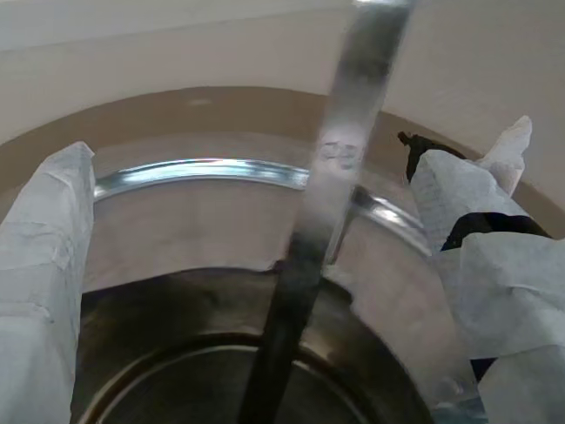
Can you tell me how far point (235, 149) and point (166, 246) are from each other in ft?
0.158

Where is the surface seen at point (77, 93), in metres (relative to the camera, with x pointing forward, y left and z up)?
(0.244, 0.094, 0.054)

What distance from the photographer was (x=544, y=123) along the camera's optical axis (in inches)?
9.97

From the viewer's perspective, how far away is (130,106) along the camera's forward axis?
0.764 feet

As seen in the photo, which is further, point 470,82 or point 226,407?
point 470,82

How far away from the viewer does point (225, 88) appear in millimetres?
242

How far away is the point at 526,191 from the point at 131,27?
189mm

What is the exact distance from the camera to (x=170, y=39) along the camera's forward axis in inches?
10.38

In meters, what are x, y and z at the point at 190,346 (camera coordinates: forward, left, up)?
(0.197, 0.033, -0.047)

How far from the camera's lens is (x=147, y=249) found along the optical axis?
20.8 centimetres

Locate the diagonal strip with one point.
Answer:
(347, 127)

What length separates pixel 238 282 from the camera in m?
0.206

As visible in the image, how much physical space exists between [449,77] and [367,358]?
0.447 feet

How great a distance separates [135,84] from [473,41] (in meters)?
0.161

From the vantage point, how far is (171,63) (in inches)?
10.09

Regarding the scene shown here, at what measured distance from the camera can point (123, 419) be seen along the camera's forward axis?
18.4 cm
